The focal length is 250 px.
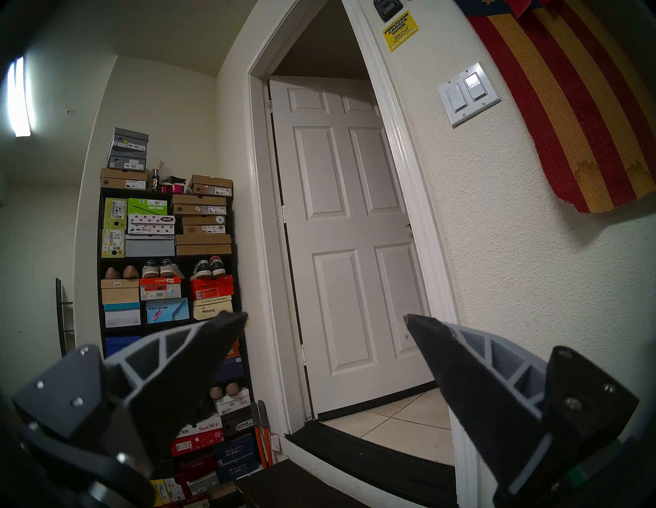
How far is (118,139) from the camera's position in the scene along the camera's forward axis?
1.157m

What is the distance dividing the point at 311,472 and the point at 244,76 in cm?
220.6

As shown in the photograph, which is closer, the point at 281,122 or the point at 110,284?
the point at 110,284

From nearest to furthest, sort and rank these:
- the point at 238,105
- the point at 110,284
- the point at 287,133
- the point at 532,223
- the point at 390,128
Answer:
1. the point at 532,223
2. the point at 390,128
3. the point at 110,284
4. the point at 287,133
5. the point at 238,105

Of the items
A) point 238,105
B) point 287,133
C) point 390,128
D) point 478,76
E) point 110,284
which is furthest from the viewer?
point 238,105

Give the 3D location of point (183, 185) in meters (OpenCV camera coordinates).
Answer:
(-0.845, -0.400, 1.407)

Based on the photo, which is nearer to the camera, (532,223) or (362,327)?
(532,223)

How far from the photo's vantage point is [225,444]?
46.35 inches

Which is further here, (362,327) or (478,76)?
(362,327)

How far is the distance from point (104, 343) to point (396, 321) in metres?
1.425

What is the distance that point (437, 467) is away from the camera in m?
0.633

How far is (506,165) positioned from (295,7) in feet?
4.530

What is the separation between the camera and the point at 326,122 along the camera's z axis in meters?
1.493

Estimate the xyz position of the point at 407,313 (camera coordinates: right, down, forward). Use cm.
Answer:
(43.8, 32.2, 130.5)

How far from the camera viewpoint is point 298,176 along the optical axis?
137.4 centimetres

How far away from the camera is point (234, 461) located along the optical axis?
46.18 inches

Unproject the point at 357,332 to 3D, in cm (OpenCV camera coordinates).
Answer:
(16.1, 39.9, 123.6)

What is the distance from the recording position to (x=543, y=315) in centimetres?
38.7

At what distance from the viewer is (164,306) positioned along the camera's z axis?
1187mm

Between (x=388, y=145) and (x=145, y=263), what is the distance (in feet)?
5.114

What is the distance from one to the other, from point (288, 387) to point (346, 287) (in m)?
0.554

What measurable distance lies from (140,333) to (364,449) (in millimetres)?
1135

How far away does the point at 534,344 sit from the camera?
1.297 feet
